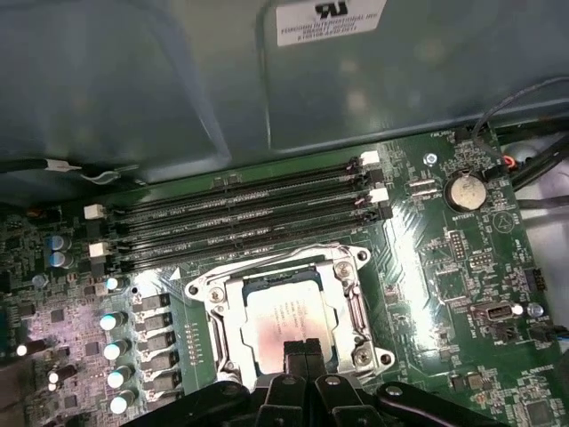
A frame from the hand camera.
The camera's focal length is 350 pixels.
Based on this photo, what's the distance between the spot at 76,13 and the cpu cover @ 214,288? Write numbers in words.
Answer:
fourteen centimetres
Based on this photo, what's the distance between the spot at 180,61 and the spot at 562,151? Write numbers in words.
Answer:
twenty-three centimetres
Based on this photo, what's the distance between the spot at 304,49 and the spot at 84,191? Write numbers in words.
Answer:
fifteen centimetres
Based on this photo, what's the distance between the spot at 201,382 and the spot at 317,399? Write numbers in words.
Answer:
ten centimetres
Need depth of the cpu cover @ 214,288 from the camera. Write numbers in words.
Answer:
nineteen centimetres
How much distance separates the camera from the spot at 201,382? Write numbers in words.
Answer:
nineteen centimetres
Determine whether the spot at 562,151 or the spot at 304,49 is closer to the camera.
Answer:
the spot at 304,49
